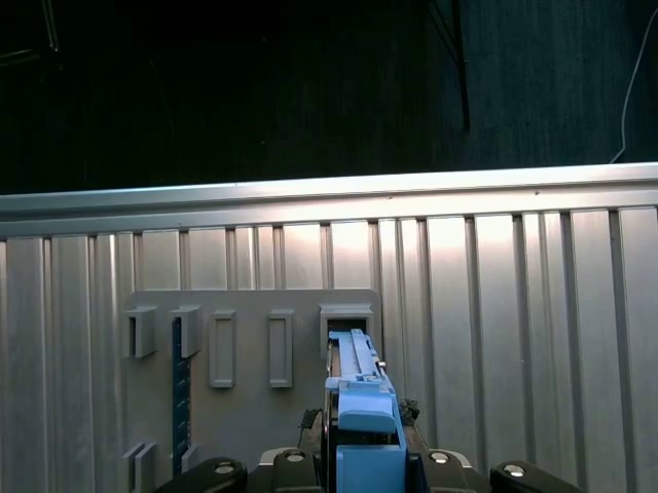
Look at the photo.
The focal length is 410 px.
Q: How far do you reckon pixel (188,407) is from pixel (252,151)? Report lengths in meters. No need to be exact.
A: 0.92 meters
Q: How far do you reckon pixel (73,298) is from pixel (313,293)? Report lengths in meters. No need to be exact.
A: 0.20 meters
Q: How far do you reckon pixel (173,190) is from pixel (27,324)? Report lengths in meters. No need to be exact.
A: 0.17 meters
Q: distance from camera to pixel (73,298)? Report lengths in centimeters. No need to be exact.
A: 34 centimeters
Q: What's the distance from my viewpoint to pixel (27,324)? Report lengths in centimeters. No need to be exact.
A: 34 centimeters
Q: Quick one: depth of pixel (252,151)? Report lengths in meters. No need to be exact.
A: 1.14 meters
